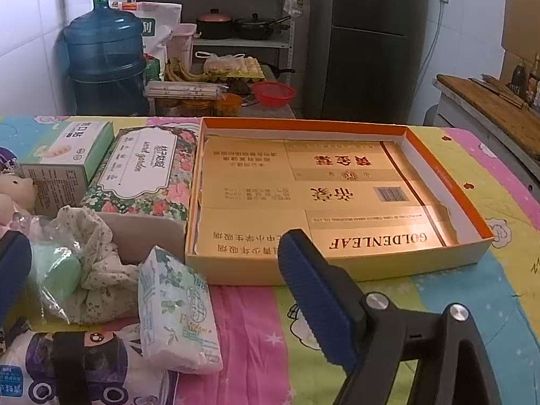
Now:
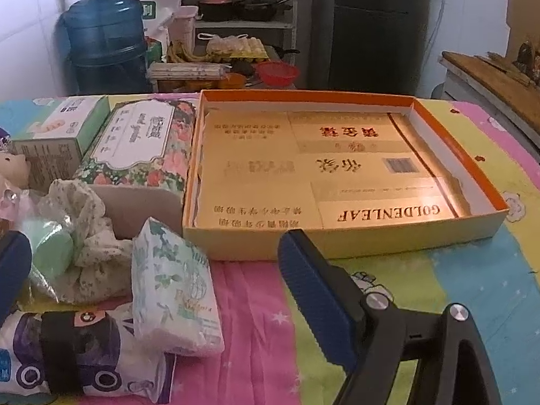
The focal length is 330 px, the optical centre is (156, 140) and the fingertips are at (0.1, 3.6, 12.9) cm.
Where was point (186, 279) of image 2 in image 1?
[188, 303]
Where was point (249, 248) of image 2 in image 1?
[246, 274]
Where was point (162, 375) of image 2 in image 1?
[165, 391]
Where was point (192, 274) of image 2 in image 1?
[194, 299]
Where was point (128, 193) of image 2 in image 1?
[134, 222]
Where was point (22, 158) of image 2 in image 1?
[30, 182]
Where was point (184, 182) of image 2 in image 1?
[187, 212]
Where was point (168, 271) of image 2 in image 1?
[173, 296]
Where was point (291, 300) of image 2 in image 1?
[286, 316]
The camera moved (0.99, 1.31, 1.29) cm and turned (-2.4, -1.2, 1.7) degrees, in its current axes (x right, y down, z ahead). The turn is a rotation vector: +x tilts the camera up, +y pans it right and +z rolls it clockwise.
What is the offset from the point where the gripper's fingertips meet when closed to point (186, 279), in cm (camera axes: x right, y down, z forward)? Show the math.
Match in image 1: (188, 303)
Lens distortion: too large to triangulate
Estimated depth ≈ 17.0 cm
Right of the camera ≈ 1.6 cm
Down from the camera ≈ 7.7 cm
Offset = (right, down, depth) - fingertips = (1.6, 7.7, 17.0) - (0.1, 3.6, 12.9) = (1.5, 4.1, 4.1) cm
Between the fingers? no
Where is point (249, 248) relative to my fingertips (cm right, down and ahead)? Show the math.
Match in image 1: (246, 274)
Lens distortion: too large to triangulate
Estimated depth ≈ 20.9 cm
Right of the camera ≈ 6.3 cm
Down from the camera ≈ 7.3 cm
Offset = (right, down, depth) - fingertips = (6.3, 7.3, 20.9) - (0.1, 3.6, 12.9) = (6.2, 3.7, 8.0) cm
Between the fingers? no
